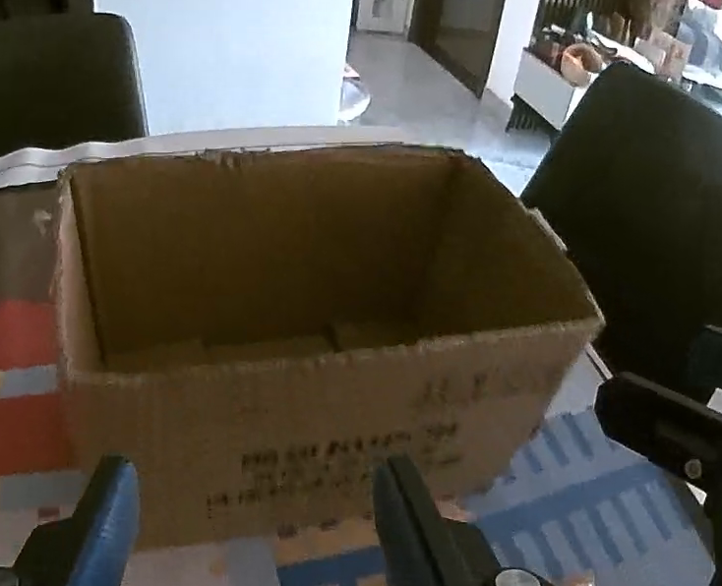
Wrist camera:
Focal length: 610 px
If I'm looking through this camera, how far away is pixel <512, 155> (inches)? Digits only. Answer: 97.0
Pixel <356, 455> is less than 4 inches from camera, true? Answer: No
Tell me which of pixel <677, 445> and pixel <535, 491> sits nearer to the lens. Answer: pixel <677, 445>
Taking pixel <262, 152> as the reference, how far behind it is pixel <150, 47> in depth (inches)? Digits only. Answer: 36.3
what's the real distance pixel <262, 152> to pixel <356, 455>
Measure in inches. Digits only. Answer: 6.4
Any idea how far pixel <512, 155> is from pixel <677, 445> (inches)? Digits only. Answer: 97.7
